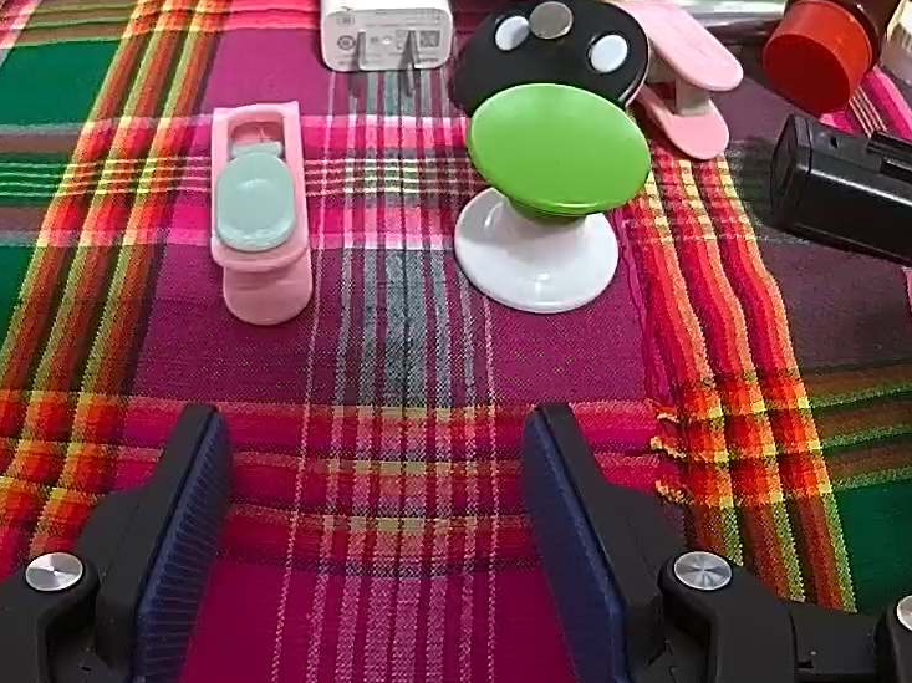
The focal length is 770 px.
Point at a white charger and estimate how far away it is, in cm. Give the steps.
Location: (386, 13)
Edges: (320, 0), (448, 0)
Size in pixels = 448 - 320 = 128 px
Real size ≈ 3.1 cm
Distance from the camera = focal length · real size / size in pixels = 770 · 3.1 / 128 = 18.6 cm
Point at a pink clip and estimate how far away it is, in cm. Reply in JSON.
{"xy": [689, 57], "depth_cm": 16.2}
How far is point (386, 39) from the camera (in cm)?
18.6
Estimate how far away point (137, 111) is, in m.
0.185
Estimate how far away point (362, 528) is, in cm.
11.5
